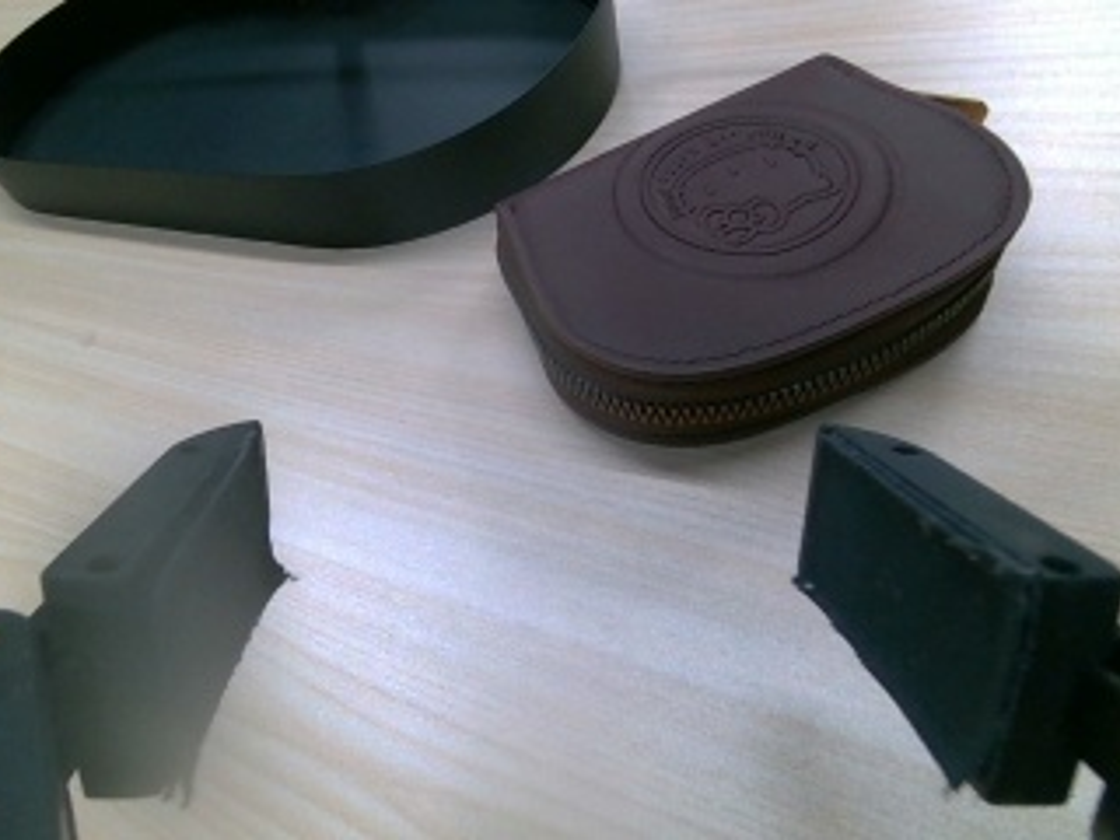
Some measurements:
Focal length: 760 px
How much jaw opening does the brown leather pouch at <750, 264> require? Tell me briefly. Answer: It measures about 0.108 m.
Distance from camera: which is greater, the brown leather pouch at <750, 264> or the black oval tray at <337, 124>? Tell me briefly. Answer: That's the black oval tray.
